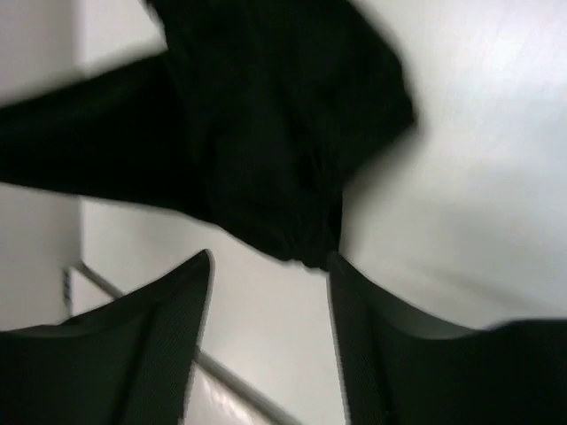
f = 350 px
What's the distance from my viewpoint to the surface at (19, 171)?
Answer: Somewhere near 12.0 inches.
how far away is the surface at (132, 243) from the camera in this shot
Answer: The camera is 23.1 inches from the surface at (132, 243).
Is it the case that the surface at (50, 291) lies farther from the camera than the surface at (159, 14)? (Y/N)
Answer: Y
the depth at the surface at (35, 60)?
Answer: I'd say 24.1 inches.
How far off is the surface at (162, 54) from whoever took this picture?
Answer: The camera is 15.5 inches from the surface at (162, 54).
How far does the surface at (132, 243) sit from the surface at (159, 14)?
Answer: The distance is about 14.0 inches.
